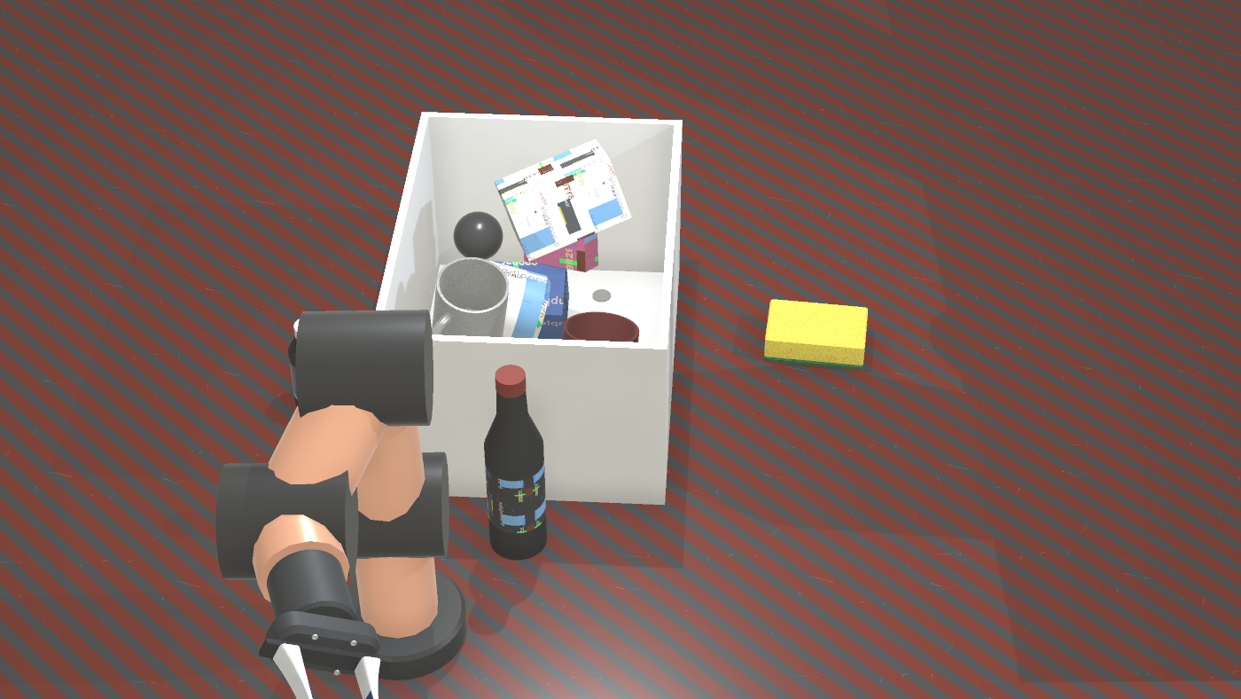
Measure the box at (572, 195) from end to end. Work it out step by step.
Physical span ≈ 12.4 cm
Edges: (511, 221), (616, 177)
Span in pixels = √((616 - 511)² + (221 - 177)²) = 114 px
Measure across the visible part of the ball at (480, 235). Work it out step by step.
Physical span ≈ 5.4 cm
Edges: (454, 235), (502, 235)
Span in pixels = 502 - 454 = 48 px
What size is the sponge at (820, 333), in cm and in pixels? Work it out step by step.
Physical span ≈ 11.3 cm
Edges: (766, 329), (865, 338)
Span in pixels = √((865 - 766)² + (338 - 329)²) = 99 px
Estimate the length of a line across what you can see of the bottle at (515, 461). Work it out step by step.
Physical span ≈ 5.9 cm
Edges: (485, 463), (544, 460)
Span in pixels = √((544 - 485)² + (463 - 460)²) = 59 px
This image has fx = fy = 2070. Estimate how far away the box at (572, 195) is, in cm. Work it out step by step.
Distance from the camera = focal length × physical span / span in pixels = 2070 × 12.4 / 114 = 225.2 cm
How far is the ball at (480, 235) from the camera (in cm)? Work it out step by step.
Distance from the camera = focal length × physical span / span in pixels = 2070 × 5.4 / 48 = 232.9 cm
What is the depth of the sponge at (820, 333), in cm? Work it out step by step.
Distance from the camera = focal length × physical span / span in pixels = 2070 × 11.3 / 99 = 236.3 cm
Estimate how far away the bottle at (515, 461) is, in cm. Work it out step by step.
Distance from the camera = focal length × physical span / span in pixels = 2070 × 5.9 / 59 = 207.0 cm
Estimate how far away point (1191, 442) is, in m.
2.28
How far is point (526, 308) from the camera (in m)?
2.26
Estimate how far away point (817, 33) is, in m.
2.91
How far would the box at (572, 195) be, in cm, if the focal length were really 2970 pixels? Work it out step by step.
Distance from the camera = focal length × physical span / span in pixels = 2970 × 12.4 / 114 = 323.1 cm
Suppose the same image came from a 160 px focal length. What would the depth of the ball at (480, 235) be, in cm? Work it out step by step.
Distance from the camera = focal length × physical span / span in pixels = 160 × 5.4 / 48 = 18.0 cm
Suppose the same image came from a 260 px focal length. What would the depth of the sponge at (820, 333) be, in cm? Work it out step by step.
Distance from the camera = focal length × physical span / span in pixels = 260 × 11.3 / 99 = 29.7 cm
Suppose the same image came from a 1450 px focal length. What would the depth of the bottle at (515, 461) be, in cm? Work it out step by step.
Distance from the camera = focal length × physical span / span in pixels = 1450 × 5.9 / 59 = 145.0 cm
